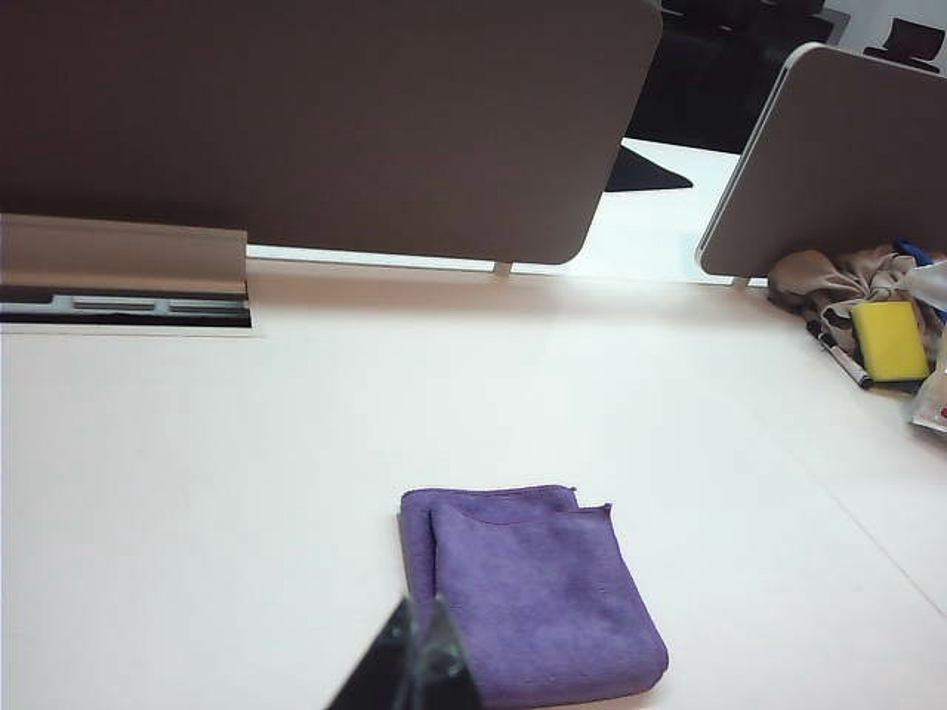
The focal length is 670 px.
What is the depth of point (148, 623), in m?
0.39
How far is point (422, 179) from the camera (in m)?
0.74
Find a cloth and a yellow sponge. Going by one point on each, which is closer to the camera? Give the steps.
Cloth: pixel (536, 590), depth ≈ 45.8 cm
Yellow sponge: pixel (891, 337), depth ≈ 86.2 cm
Compare the depths: 45.8 < 86.2
Closer: cloth
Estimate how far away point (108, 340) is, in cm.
58.3
